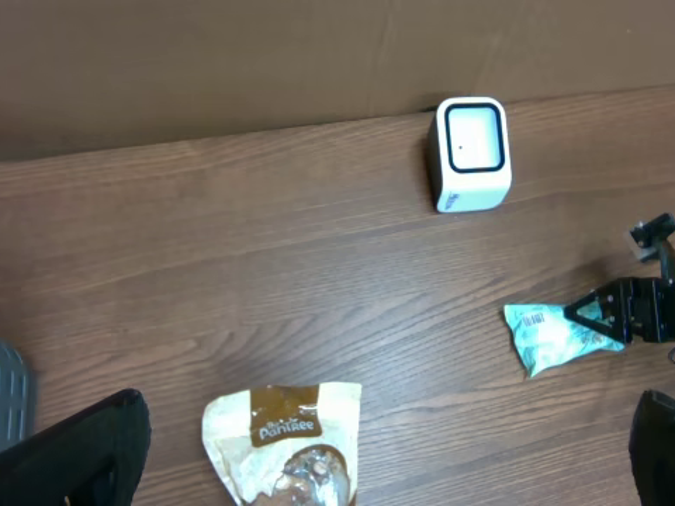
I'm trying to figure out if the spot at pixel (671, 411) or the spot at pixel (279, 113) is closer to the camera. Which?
the spot at pixel (671, 411)
